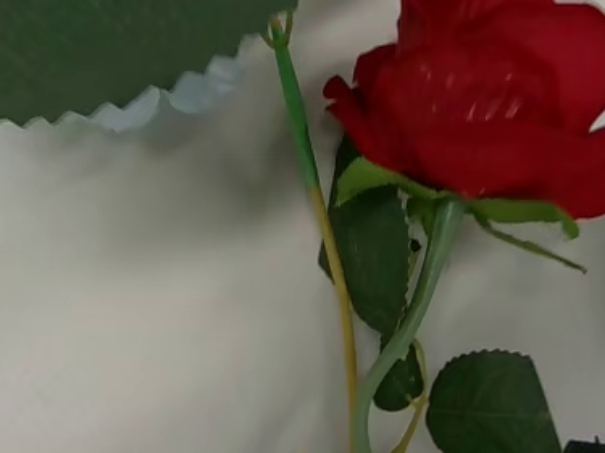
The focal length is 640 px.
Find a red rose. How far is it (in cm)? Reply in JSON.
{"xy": [481, 74], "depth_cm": 15.5}
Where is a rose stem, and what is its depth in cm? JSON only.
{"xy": [279, 42], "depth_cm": 20.1}
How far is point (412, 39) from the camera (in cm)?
16.9
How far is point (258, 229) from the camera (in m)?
0.204
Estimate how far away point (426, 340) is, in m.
0.216
